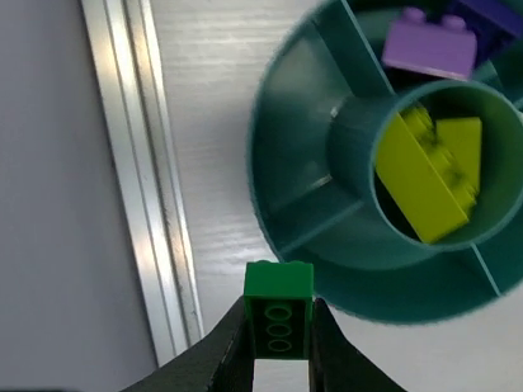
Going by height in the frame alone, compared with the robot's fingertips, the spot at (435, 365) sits lower.
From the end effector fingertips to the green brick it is 28 mm.
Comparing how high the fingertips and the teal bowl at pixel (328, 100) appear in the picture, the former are lower.
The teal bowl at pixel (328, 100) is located 147 mm from the end effector's fingertips.
